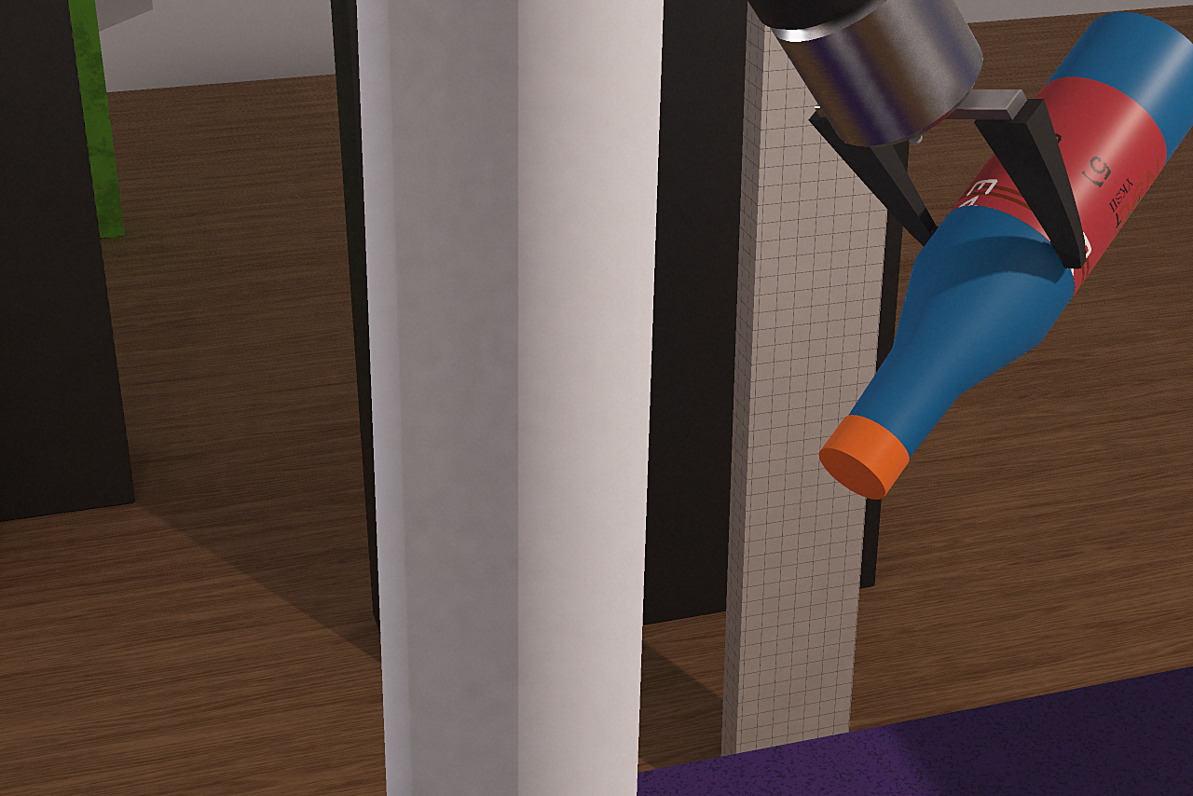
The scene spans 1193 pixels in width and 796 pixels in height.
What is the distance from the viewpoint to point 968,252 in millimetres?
679

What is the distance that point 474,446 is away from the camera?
0.41 m

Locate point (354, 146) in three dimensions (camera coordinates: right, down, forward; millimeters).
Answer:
(-281, -291, 2032)

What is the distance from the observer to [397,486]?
1.389 feet

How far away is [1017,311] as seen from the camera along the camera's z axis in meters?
0.68

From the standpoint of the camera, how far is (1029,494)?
108.38 inches

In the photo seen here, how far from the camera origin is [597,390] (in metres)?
0.41

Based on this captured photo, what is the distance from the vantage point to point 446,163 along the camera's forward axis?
1.245 feet

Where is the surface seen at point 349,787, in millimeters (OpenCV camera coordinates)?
(-298, 469, 2109)

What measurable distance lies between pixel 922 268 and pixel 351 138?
143.6cm

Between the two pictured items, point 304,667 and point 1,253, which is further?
point 1,253

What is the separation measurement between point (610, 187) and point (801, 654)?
163.3 centimetres

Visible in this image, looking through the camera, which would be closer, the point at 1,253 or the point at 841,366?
the point at 841,366

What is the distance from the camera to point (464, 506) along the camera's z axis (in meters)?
0.41

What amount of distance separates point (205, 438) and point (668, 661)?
99.6cm

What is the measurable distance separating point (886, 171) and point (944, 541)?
1.99 metres

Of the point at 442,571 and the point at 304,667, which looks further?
the point at 304,667
